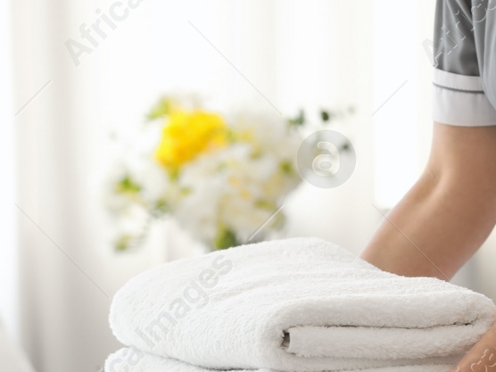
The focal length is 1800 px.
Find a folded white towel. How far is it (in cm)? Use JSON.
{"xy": [295, 311], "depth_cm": 143.2}
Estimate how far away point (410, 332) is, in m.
1.479
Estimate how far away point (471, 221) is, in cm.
184.3
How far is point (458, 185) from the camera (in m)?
1.859
